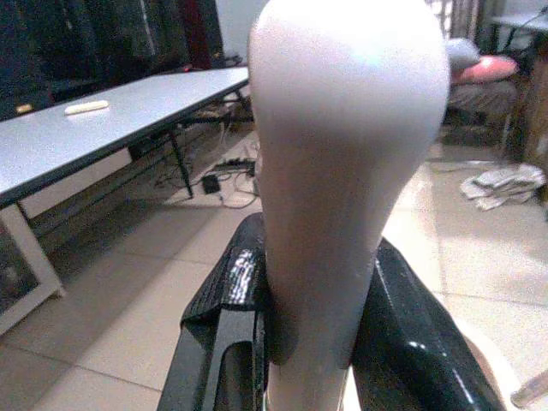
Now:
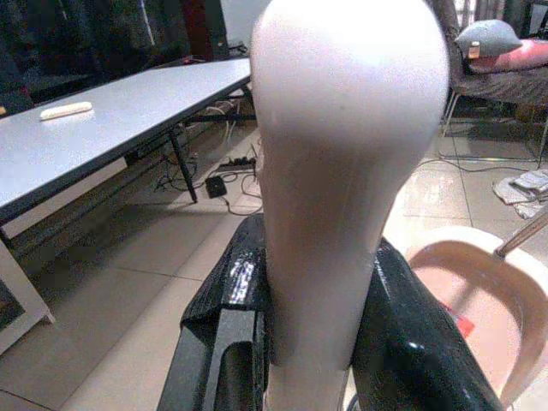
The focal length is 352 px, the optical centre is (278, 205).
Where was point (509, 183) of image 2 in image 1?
[471, 181]
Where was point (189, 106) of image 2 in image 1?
[190, 105]
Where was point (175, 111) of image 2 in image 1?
[177, 109]
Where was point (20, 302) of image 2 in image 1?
[35, 275]
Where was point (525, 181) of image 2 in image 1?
[484, 179]
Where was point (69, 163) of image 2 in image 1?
[97, 144]
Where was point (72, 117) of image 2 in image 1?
[90, 113]
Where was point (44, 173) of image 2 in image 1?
[79, 150]
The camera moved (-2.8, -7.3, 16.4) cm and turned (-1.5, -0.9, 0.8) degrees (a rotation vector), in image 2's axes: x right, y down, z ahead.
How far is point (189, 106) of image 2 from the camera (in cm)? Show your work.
Same point in image 1: (190, 105)
Lens distortion: small
With the camera's turn undone = (190, 105) rotated by (1.5, 0.9, -0.8) degrees = (194, 97)
Disparity in y = 97 - 106 = -9 px, too small to triangulate
Estimated depth ≈ 79.1 cm
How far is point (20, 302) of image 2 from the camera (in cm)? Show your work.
Same point in image 1: (35, 275)
Lens distortion: small
With the camera's turn undone = (35, 275) rotated by (1.5, 0.9, -0.8) degrees = (45, 268)
Disparity in y = 268 - 302 = -34 px
Pixels from centre = 268 - 205 = 63 px
Depth = (focal length * move down - pixels from centre * move ahead) / disparity = (352 * (-7.3) - 63 * 16.4) / (-34) = (-2569.6 - 1033.2) / (-34) = -3602.8 / (-34) = 106.0 cm
